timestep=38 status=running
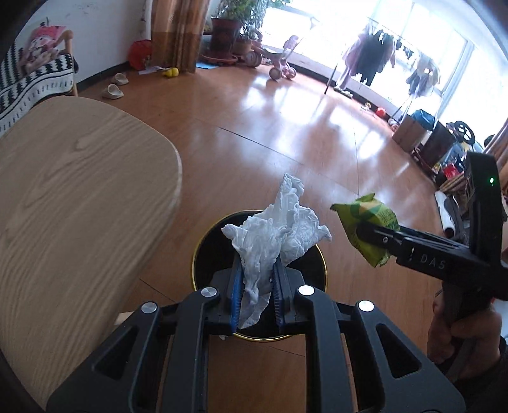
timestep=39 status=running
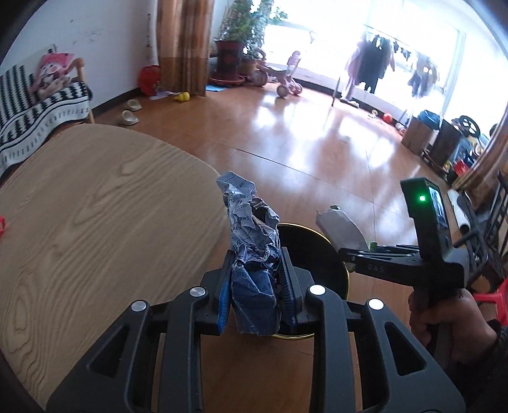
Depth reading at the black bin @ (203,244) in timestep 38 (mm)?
321mm

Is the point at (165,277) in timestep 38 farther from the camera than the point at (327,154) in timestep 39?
no

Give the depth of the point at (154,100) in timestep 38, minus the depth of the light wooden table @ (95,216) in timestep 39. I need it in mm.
873mm

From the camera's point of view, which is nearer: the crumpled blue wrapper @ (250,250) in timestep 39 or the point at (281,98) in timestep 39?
the crumpled blue wrapper @ (250,250) in timestep 39

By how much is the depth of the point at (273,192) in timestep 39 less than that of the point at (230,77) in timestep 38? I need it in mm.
686mm

